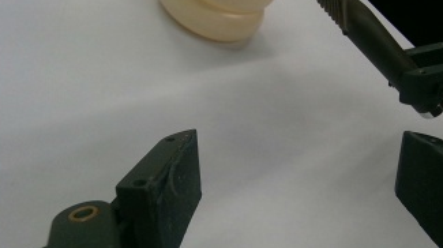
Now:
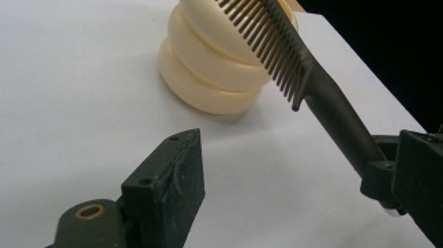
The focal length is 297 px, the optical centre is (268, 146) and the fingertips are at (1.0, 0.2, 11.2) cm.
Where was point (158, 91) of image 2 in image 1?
[159, 18]
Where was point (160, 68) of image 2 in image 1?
out of view
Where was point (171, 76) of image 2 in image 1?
[170, 0]
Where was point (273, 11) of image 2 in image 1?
out of view
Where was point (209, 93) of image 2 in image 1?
[213, 15]
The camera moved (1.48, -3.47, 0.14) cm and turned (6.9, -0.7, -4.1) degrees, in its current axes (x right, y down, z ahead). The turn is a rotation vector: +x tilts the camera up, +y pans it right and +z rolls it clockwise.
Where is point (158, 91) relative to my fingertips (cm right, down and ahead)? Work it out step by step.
In image 1: (159, 18)
Lens distortion: small
With the camera's turn undone = (159, 18) rotated by (-6.9, 0.7, 4.1) degrees = (175, 52)
Parallax in y = 52 - 91 = -39 px
Pixels from centre = 52 - 146 = -94 px
Depth = (focal length × move down - pixels from centre × move ahead) / parallax = (297 × (-3.47) - (-94) × 0.14) / (-39) = (-1030.59 - (-13.16)) / (-39) = -1017.43 / (-39) = 26.1 cm
Right of the camera = (x - centre x) × depth / focal length = (158 - 268) × 26.1 / 297 = -9.7 cm
Down from the camera = (y - centre y) × depth / focal length = (91 - 146) × 26.1 / 297 = -4.8 cm
Offset = (right, down, depth) - fingertips = (-9.7, -4.8, 26.1) - (1.0, 0.2, 11.2) = (-10.7, -5.0, 14.9) cm
Would closing now pinch that exact spot? no
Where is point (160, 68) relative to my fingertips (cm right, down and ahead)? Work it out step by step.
In image 1: out of view, so can't triangulate
Depth by eye ≈ 26.2 cm
Right of the camera = (x - centre x) × depth / focal length = (160 - 268) × 26.2 / 297 = -9.5 cm
Down from the camera = (y - centre y) × depth / focal length = (68 - 146) × 26.2 / 297 = -6.9 cm
Offset = (right, down, depth) - fingertips = (-9.5, -6.9, 26.2) - (1.0, 0.2, 11.2) = (-10.5, -7.1, 15.0) cm
Would closing now pinch that exact spot? no
